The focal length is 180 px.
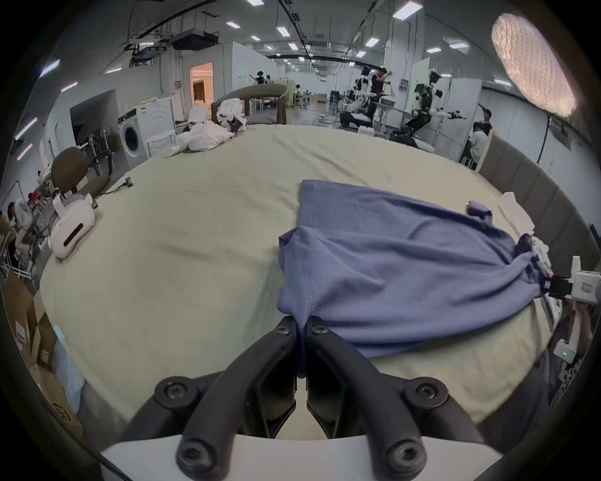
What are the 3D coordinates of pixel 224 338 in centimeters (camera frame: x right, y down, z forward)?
(-7.2, 9.4, 14.3)

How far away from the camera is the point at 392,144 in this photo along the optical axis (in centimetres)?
75.0

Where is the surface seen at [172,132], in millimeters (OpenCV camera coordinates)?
(-1157, -976, 1117)

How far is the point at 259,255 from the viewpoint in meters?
0.22

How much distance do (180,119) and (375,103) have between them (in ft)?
21.91

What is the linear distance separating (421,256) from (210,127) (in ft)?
2.44

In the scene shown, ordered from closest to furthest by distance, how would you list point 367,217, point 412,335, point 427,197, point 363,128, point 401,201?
point 412,335 → point 367,217 → point 401,201 → point 427,197 → point 363,128

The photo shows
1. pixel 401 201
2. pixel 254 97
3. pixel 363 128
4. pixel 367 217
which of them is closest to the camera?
pixel 367 217

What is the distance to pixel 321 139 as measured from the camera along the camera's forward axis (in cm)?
62.9

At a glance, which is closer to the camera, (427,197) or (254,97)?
(427,197)

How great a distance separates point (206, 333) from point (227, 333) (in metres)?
0.02

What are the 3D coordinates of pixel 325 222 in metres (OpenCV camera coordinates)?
(0.036, -0.026, 0.256)

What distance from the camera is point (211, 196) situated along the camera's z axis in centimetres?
30.8

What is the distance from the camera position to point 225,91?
4.54 m

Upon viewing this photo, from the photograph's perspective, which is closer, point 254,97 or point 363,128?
point 254,97

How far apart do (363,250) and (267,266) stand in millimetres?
121

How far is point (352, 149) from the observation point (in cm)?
56.0

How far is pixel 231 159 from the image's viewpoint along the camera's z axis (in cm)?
44.4

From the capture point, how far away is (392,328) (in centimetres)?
14.4

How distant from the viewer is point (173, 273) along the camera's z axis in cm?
18.6

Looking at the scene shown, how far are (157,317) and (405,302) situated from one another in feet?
0.91

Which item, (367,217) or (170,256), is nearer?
(170,256)

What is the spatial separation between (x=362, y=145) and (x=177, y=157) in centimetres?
71.9
